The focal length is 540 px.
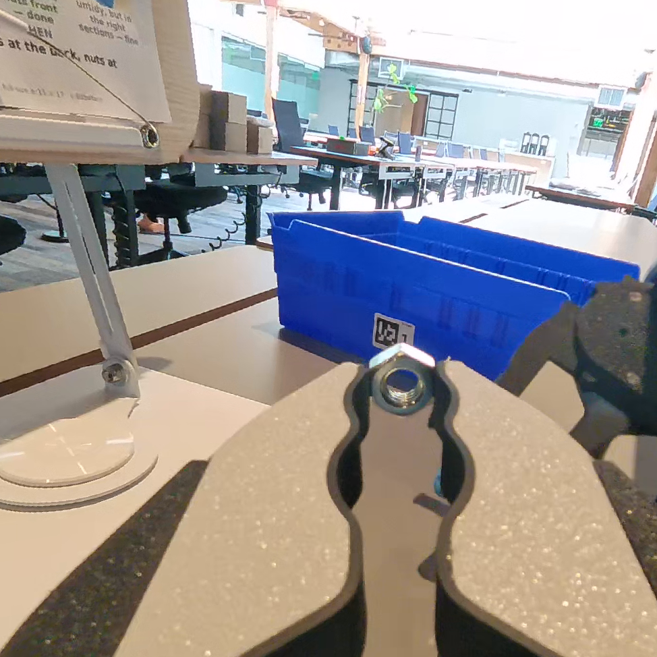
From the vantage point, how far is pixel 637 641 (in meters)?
0.055

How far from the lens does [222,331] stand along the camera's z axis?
1.702ft

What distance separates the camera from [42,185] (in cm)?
196.5

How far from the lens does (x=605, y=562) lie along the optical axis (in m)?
0.066

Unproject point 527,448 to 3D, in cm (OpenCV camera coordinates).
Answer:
(3.6, 2.2, 9.0)

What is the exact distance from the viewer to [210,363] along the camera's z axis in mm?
445

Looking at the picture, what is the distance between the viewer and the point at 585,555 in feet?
0.220

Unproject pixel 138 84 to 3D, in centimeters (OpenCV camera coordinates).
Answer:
(-10.1, -13.0, 35.2)

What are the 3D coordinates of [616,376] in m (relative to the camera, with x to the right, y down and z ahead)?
(0.124, 0.022, 0.217)

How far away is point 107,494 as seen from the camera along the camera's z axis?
27.0 cm

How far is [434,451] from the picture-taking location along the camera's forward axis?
13.34 inches

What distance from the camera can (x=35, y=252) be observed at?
3.770m
